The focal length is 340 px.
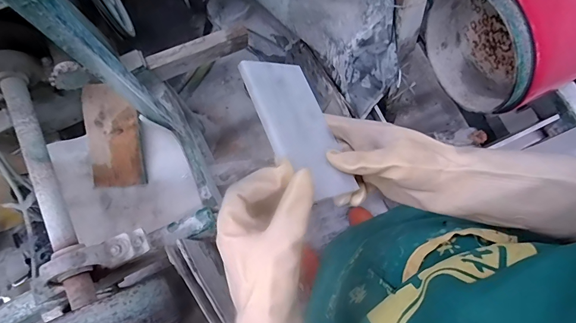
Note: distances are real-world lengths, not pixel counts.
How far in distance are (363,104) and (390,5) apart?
372 mm

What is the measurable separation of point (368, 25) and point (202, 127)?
758mm

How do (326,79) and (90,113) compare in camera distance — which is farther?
(326,79)

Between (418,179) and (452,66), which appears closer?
(418,179)

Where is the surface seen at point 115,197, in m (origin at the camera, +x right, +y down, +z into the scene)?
(-0.419, 0.089, 0.848)

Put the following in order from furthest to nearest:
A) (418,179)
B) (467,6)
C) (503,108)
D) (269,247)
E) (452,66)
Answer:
(452,66)
(467,6)
(503,108)
(418,179)
(269,247)

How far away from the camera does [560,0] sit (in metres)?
0.511

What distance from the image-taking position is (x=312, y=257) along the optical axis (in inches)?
45.66

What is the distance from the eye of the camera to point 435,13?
2.423 ft

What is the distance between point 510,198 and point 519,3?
41.9 centimetres

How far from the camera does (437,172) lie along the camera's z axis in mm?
314

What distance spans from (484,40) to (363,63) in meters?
0.273

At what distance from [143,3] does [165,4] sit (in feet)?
0.276

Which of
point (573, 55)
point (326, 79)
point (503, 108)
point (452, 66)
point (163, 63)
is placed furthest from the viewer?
point (326, 79)

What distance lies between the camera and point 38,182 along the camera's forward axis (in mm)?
636

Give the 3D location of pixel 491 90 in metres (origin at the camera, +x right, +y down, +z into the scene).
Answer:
(0.460, -0.160, 0.761)

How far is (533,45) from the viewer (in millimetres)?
555

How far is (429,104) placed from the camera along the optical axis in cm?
132.8

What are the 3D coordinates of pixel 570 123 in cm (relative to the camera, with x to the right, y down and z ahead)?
(66.3, -8.8, 78.1)

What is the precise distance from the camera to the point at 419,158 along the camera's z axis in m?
0.318

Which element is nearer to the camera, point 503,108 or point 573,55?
point 573,55

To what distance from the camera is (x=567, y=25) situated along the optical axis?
525 mm

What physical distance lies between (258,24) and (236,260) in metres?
1.177
